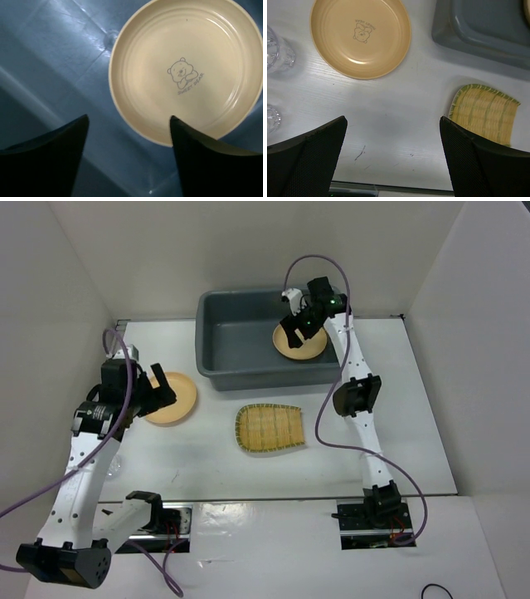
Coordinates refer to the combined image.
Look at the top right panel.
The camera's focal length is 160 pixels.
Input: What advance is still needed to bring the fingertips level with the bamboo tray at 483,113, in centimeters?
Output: 16.5
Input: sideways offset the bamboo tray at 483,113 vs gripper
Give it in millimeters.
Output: right by 231
